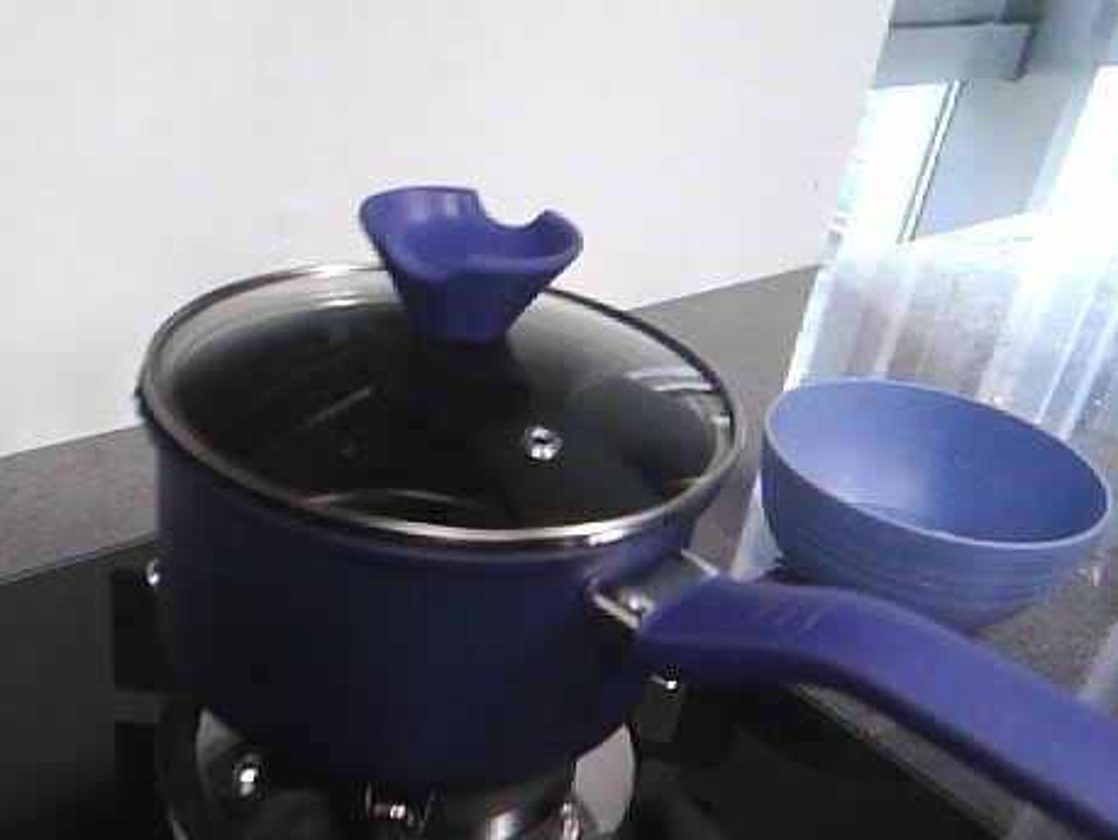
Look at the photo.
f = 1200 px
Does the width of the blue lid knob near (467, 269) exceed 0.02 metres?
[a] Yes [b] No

a

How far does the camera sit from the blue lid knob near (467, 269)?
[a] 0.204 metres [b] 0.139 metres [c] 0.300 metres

c

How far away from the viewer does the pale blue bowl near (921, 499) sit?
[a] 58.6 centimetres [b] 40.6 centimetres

a

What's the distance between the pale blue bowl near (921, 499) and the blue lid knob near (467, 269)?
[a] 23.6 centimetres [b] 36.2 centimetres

b

